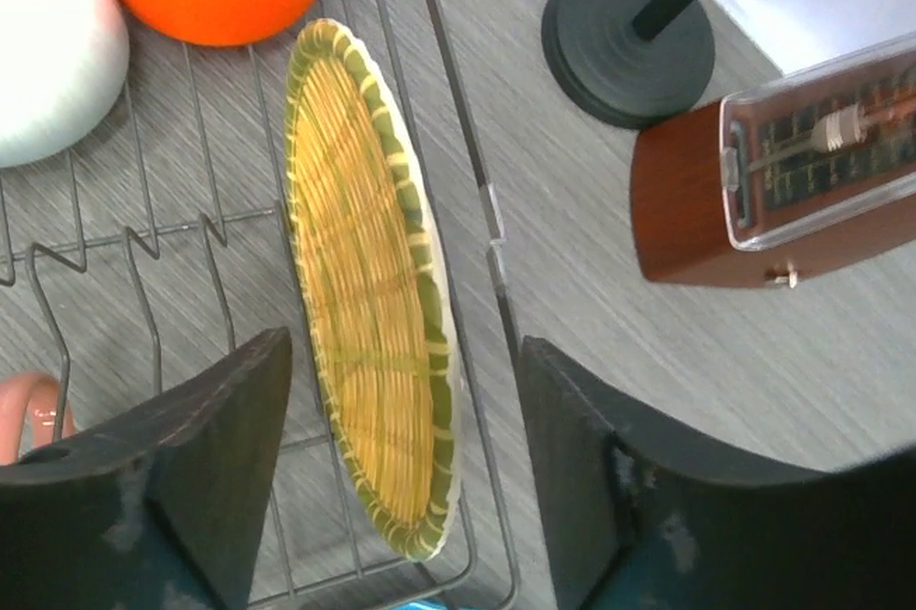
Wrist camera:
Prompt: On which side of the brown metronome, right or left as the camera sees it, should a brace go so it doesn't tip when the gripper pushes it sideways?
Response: right

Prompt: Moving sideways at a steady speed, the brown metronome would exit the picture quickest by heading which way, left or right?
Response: right

